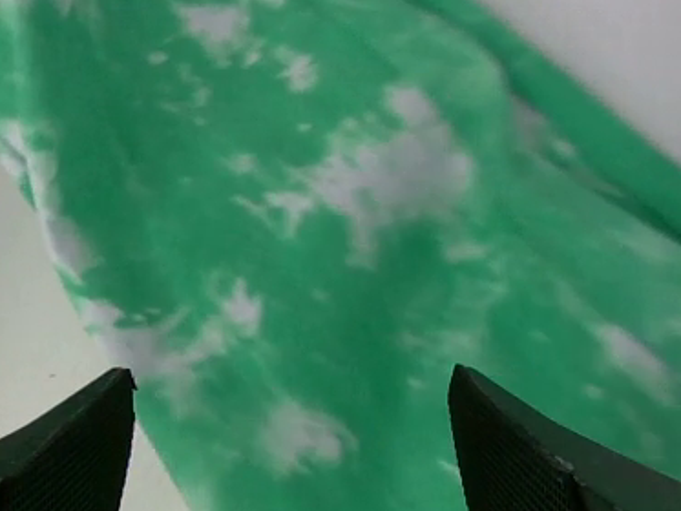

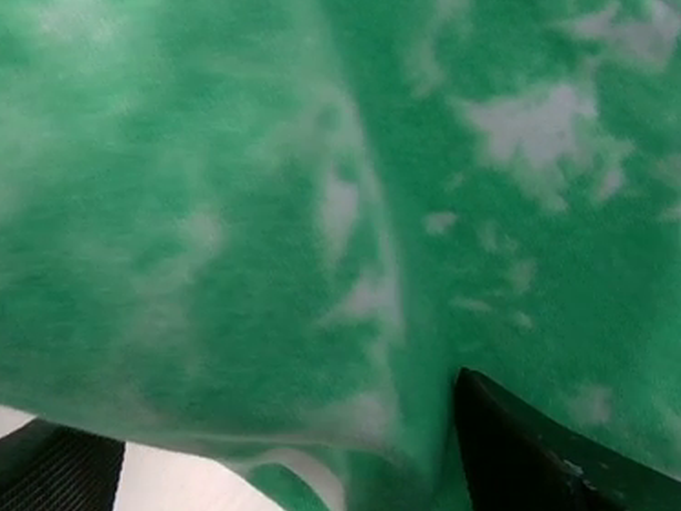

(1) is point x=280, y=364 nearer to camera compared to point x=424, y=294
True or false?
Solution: true
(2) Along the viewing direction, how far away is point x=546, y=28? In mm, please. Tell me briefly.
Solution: I'd estimate 146 millimeters.
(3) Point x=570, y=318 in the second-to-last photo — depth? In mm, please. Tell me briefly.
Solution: Its depth is about 237 millimeters.
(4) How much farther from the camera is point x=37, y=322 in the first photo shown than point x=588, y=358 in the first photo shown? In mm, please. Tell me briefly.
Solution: 97 millimeters farther.
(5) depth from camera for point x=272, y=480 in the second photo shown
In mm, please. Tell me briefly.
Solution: 154 millimeters from the camera.
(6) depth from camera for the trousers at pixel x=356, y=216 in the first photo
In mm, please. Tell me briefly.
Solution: 251 millimeters from the camera.
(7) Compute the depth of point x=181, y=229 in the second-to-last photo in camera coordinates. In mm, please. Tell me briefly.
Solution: It's 238 millimeters away.
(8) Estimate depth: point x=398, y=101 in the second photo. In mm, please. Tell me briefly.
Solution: It's roughly 144 millimeters from the lens.
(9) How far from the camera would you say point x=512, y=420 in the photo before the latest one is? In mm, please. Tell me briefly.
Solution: Roughly 114 millimeters from the viewpoint.
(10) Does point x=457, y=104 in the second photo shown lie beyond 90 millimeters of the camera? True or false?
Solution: true
